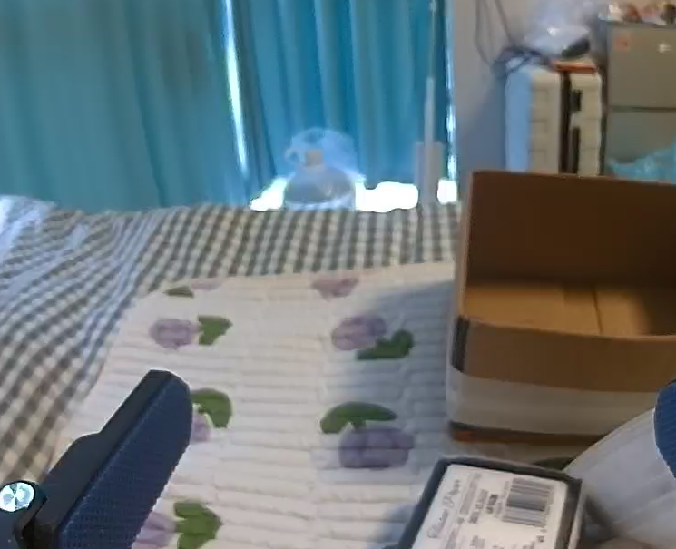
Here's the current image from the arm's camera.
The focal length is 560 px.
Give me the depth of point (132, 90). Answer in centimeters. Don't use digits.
one hundred forty-nine centimetres
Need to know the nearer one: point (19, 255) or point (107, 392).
point (107, 392)
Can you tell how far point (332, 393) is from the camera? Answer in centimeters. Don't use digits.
forty centimetres
